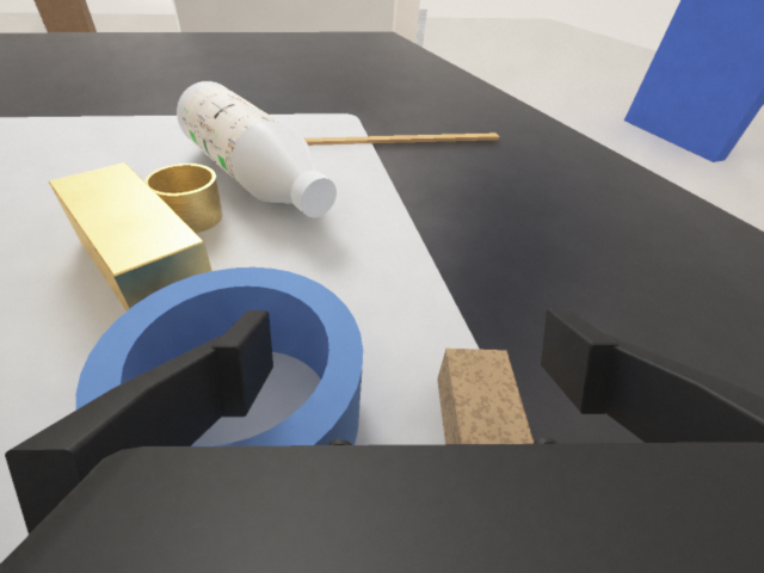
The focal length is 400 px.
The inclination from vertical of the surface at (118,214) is 90 deg.
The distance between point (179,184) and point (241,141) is 60 mm.
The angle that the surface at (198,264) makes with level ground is 90 deg.
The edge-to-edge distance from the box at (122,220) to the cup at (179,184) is 4 mm.
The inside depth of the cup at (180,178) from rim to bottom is 26 mm.
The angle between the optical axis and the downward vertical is 48 deg.
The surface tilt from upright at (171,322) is 0 deg.
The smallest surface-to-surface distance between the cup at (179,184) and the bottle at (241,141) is 15 mm.
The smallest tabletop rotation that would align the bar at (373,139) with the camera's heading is 72 deg.
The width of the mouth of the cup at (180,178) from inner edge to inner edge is 42 mm.
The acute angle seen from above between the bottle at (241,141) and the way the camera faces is 45 deg.
